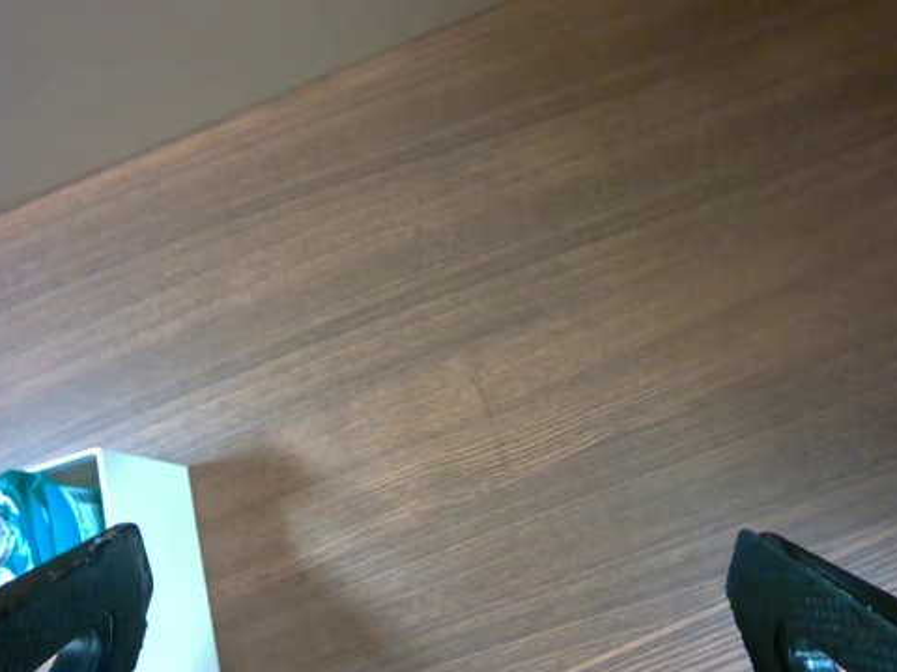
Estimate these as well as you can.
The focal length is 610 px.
remaining TCP advance to the bottle (millimetres):
169
the bottle side relative to gripper (left/right):
left
